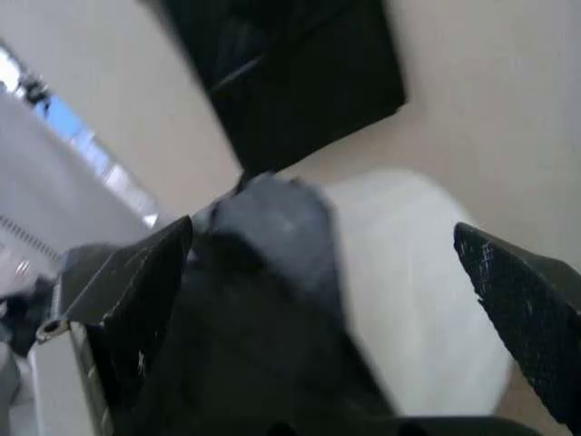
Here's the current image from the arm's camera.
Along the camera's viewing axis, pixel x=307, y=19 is 29.3 cm out.
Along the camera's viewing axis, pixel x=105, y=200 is 115.6 cm out.
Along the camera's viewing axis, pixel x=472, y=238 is 10.8 cm out.
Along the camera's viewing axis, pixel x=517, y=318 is 8.7 cm out.
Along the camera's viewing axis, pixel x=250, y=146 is 40.2 cm out.
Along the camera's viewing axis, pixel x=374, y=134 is 42.2 cm out.
